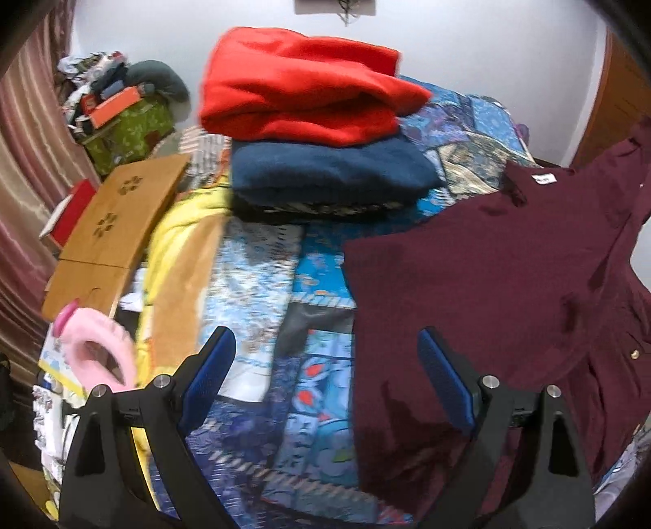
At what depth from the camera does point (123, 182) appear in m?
0.498

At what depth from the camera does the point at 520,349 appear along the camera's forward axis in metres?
0.148

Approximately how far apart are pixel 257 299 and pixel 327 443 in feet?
0.562

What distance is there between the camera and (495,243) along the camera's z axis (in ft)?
0.791

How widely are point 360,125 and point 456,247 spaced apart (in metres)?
0.168

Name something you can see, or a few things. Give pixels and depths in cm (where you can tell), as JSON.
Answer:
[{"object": "pink fuzzy slipper", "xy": [101, 349]}, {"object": "dark maroon shirt", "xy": [500, 285], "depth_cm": 20.1}, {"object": "blue patchwork bedspread", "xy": [261, 293], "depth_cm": 28.0}, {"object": "cluttered green box", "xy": [126, 130]}, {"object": "striped curtain", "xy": [24, 162]}, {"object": "folded red garment", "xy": [301, 89], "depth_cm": 18.5}]

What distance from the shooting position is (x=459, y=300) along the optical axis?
205 millimetres

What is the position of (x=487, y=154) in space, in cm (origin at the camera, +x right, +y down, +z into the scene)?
(27.5, -18.6, 33.2)

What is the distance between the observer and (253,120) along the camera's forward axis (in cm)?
19.7

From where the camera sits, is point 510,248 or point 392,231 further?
point 392,231

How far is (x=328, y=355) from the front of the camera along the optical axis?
247 mm

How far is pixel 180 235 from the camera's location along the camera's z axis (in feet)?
0.913

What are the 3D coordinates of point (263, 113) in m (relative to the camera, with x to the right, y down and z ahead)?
(-0.057, -0.139, 0.196)

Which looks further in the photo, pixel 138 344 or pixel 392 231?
pixel 392 231

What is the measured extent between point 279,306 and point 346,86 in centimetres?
24.2

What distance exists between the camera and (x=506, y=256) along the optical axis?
0.224 m

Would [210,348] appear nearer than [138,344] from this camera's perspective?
Yes

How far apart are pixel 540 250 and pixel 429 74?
1.408 metres
